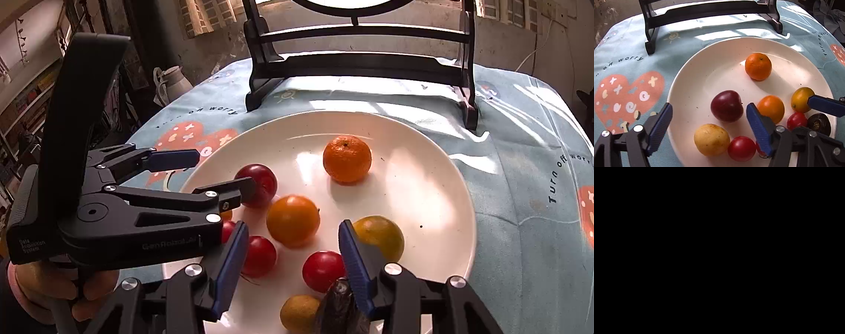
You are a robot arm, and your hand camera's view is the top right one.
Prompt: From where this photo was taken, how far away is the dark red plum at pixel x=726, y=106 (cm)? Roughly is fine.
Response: Approximately 13 centimetres.

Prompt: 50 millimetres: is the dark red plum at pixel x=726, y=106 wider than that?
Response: No.

